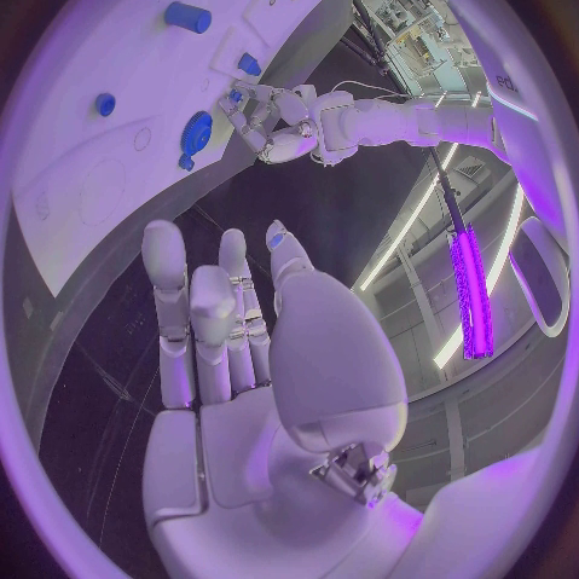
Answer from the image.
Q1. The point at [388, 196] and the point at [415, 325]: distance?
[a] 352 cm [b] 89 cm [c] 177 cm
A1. c

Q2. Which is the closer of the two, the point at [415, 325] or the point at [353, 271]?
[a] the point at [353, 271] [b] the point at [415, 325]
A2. a

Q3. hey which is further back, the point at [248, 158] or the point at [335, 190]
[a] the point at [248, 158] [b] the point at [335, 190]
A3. b

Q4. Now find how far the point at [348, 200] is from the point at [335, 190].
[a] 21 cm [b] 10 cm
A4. b

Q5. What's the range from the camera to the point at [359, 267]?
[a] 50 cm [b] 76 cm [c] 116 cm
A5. c

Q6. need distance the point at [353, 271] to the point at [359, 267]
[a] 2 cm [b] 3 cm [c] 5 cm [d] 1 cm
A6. c

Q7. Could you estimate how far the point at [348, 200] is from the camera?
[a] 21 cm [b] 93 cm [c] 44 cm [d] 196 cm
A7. b

